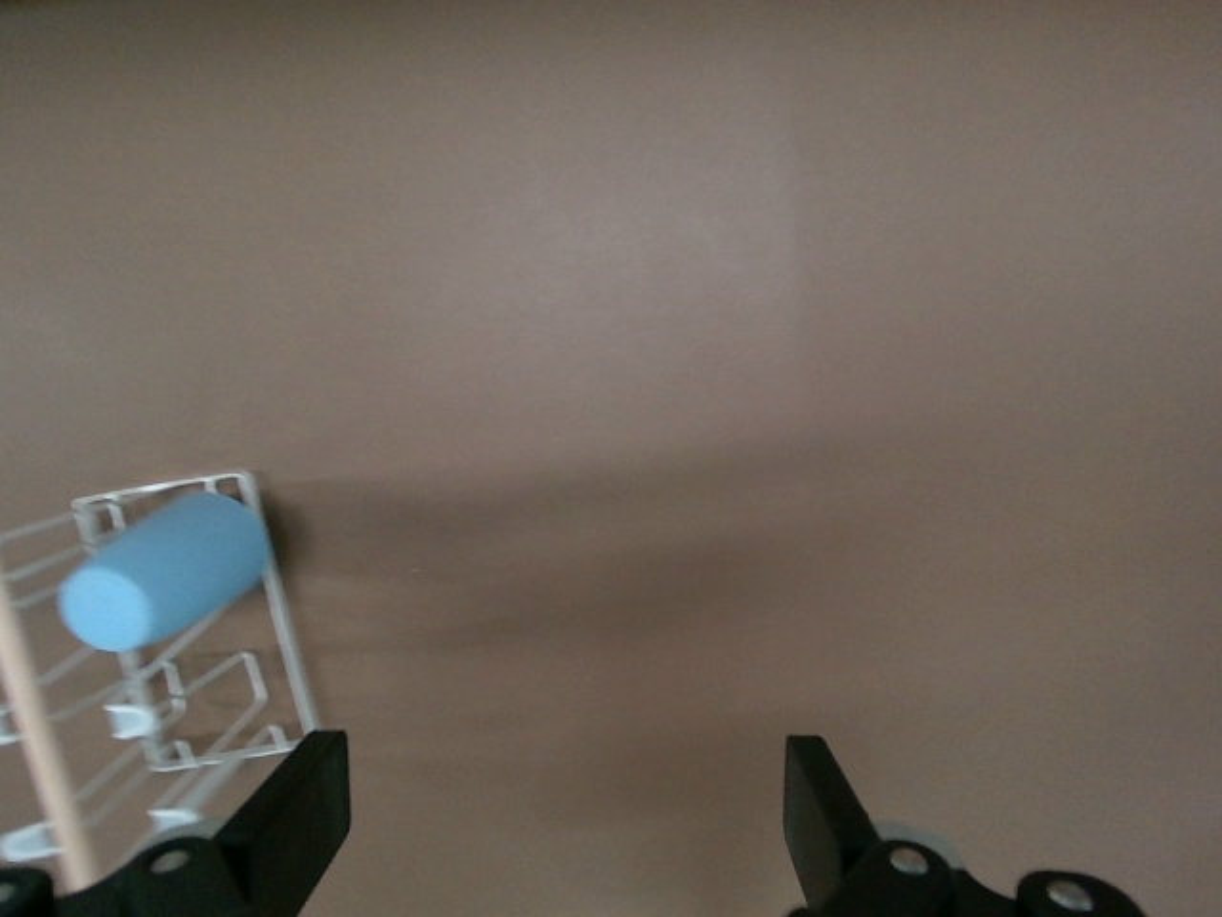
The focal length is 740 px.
How wide should I open the fingers to get around the light-blue cup at pixel (197, 554)? Use a full sentence.

The breadth of the light-blue cup at pixel (197, 554) is about 7.1 centimetres.

I'd like the real length of the light-blue cup at pixel (197, 554), please. Use a full sentence.

Along its longest axis, the light-blue cup at pixel (197, 554) measures 14.7 centimetres.

Let me know the depth of the light-blue cup at pixel (197, 554). Use a full sentence.

From the lens, the light-blue cup at pixel (197, 554) is about 48.0 centimetres away.

